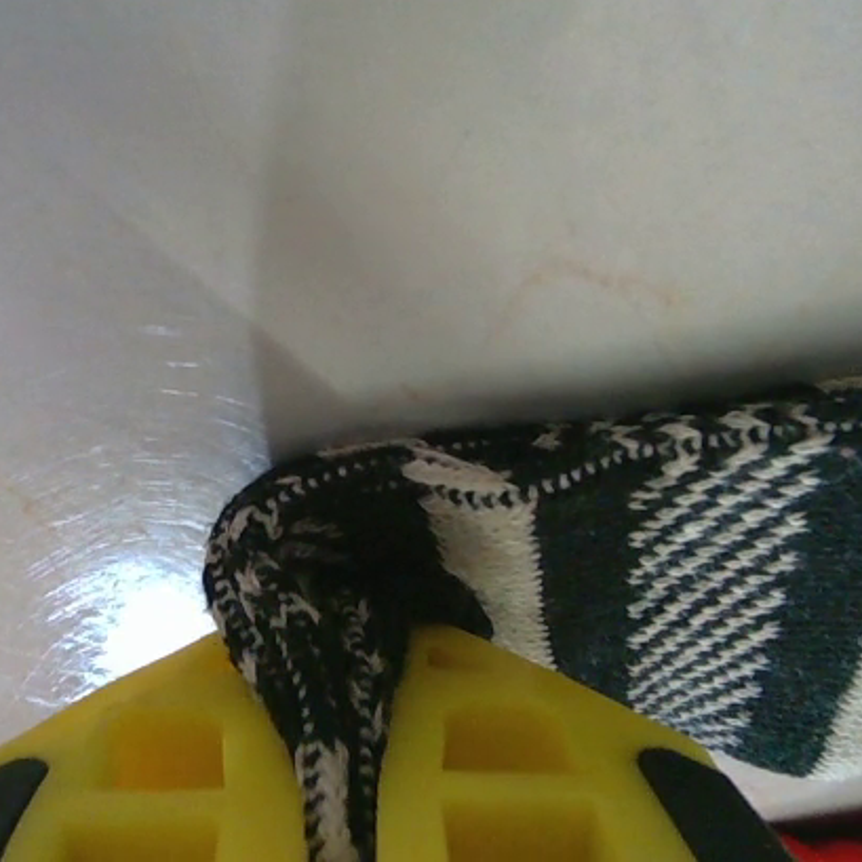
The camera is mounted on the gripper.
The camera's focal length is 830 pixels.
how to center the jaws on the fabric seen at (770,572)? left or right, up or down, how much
Right 4.3 cm and up 1.7 cm.
